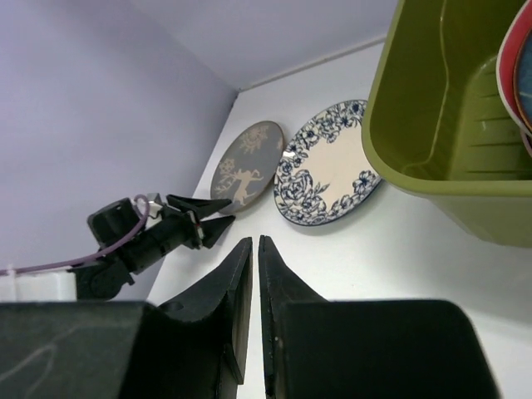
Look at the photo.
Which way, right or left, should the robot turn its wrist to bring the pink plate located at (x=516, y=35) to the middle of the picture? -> Right
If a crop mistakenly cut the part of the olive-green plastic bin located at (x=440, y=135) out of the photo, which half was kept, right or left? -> Left
